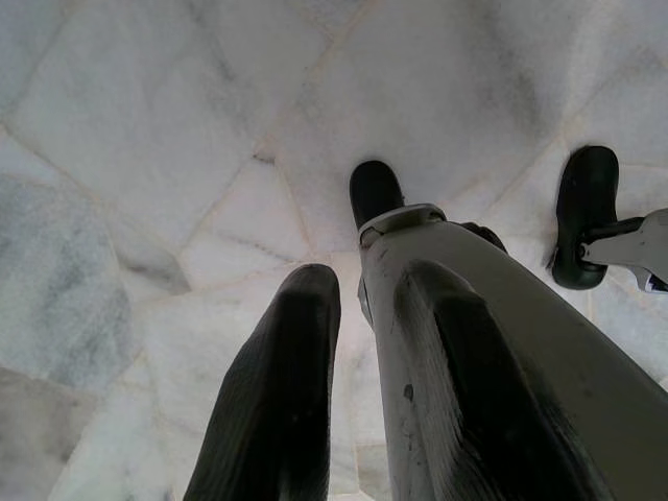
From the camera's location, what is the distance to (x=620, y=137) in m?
0.590

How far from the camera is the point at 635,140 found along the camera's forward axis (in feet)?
1.934

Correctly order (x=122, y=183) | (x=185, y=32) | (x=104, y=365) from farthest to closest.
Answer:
(x=104, y=365)
(x=122, y=183)
(x=185, y=32)

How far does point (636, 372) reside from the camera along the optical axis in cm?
10.8

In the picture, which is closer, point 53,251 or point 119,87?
point 119,87

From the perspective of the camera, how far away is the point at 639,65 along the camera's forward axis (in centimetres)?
57.0

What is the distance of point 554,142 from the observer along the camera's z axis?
595mm

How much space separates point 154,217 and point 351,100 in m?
0.345

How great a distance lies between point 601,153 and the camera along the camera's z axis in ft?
1.908

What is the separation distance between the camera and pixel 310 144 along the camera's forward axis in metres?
0.611

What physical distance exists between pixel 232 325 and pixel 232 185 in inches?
8.82

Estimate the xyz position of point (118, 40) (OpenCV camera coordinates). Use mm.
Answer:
(-307, -300, 595)

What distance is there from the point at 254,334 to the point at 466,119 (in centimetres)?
58.5

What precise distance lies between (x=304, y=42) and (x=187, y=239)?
0.337 m

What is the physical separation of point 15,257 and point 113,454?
382 millimetres

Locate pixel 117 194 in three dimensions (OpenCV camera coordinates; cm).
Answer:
(-33.5, -8.8, 64.9)

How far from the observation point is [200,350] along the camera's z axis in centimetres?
70.0

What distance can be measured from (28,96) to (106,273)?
284mm

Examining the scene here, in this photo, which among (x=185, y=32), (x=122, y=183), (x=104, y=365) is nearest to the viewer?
(x=185, y=32)

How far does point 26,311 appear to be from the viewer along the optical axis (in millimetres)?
708

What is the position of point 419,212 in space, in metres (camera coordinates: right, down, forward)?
(0.056, -0.027, 0.286)

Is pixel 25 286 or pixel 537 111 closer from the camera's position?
pixel 537 111

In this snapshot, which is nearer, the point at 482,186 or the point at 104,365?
the point at 482,186
